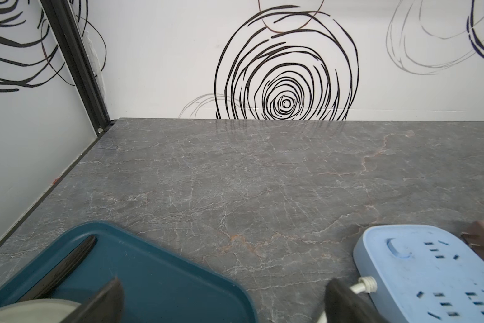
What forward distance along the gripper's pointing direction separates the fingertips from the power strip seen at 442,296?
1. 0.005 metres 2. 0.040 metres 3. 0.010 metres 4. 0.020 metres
2.
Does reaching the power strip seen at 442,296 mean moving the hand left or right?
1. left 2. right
2.
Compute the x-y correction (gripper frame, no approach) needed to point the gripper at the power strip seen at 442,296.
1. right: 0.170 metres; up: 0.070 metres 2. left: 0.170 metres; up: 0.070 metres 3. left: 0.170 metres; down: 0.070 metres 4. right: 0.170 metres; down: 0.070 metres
4.
